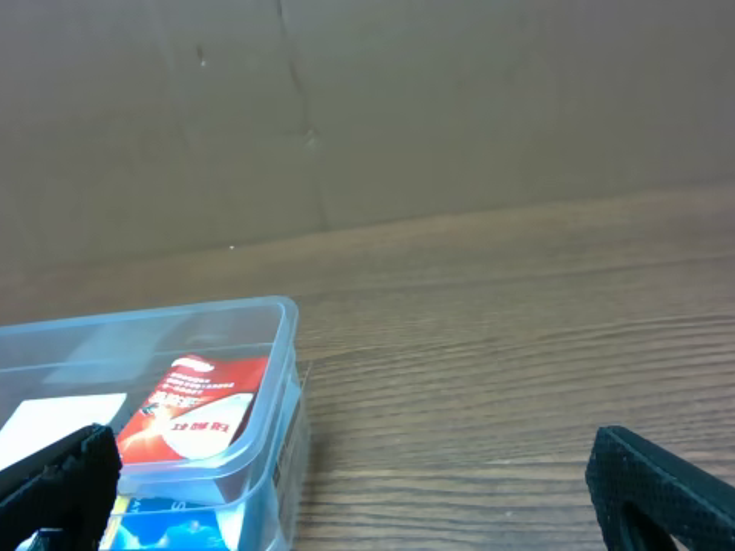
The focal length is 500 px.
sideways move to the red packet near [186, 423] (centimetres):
left: 8.9
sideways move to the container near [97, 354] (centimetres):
left: 17.6
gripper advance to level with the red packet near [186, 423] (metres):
0.142
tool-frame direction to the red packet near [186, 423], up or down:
down
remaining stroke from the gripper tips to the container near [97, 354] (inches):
8.6
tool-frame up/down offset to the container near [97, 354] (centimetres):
down: 12.4
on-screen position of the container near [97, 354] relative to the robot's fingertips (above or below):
above
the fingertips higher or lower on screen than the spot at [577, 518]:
higher
